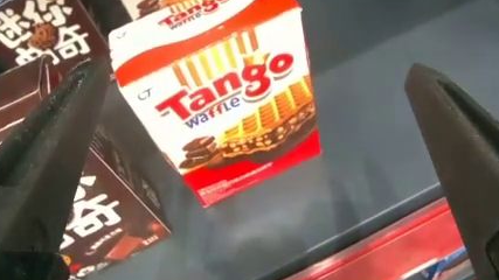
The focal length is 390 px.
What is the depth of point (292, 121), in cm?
24.9
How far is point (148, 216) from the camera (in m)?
0.25
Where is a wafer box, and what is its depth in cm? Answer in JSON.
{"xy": [212, 65], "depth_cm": 19.4}
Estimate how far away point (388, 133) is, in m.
0.29
